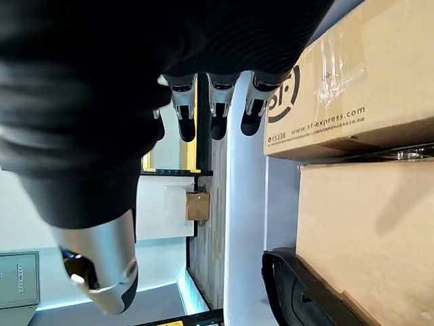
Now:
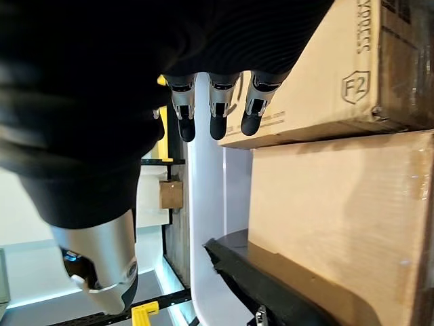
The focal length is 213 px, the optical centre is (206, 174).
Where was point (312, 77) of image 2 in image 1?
[410, 61]
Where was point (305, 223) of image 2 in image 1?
[387, 251]
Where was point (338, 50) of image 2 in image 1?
out of view
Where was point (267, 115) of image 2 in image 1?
[337, 115]
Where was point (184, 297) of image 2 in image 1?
[211, 318]
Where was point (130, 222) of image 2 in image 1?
on the gripper
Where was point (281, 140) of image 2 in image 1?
[350, 146]
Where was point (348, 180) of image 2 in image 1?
out of view
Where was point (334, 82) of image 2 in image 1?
out of view
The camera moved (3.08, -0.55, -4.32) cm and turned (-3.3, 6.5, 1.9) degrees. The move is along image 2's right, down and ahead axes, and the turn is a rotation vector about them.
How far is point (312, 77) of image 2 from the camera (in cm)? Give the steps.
Same point in image 1: (410, 61)
Lens distortion: small
With the camera's turn undone = (410, 61) rotated by (3.3, -6.5, -1.9) degrees = (370, 50)
Parallax in x = 370 - 312 = 58 px
Pixels from centre = 370 - 206 = 164 px
Depth = (focal length * move right - pixels from centre * move ahead) / parallax = (213 * 3.08 - 164 * (-4.32)) / 58 = (656.04 - (-708.48)) / 58 = 1364.52 / 58 = 23.5 cm
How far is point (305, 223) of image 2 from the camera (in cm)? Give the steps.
Same point in image 1: (387, 251)
Lens distortion: small
With the camera's turn undone = (387, 251) rotated by (3.3, -6.5, -1.9) degrees = (348, 227)
Parallax in x = 348 - 305 = 43 px
Pixels from centre = 348 - 206 = 142 px
Depth = (focal length * move right - pixels from centre * move ahead) / parallax = (213 * 3.08 - 142 * (-4.32)) / 43 = (656.04 - (-613.44)) / 43 = 1269.48 / 43 = 29.5 cm
